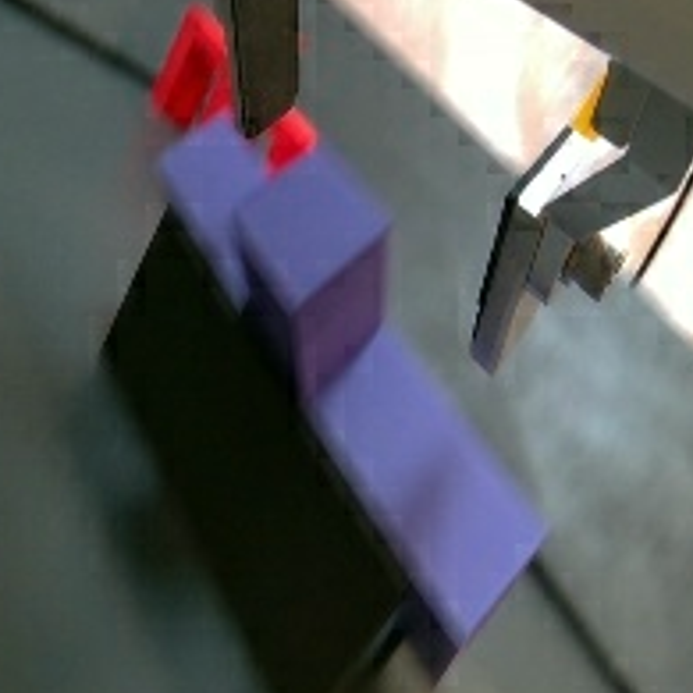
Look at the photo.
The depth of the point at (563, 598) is thirty-three centimetres.
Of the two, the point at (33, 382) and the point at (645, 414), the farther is the point at (645, 414).
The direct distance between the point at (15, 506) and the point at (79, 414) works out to four centimetres.
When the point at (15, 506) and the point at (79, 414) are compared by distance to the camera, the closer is the point at (15, 506).
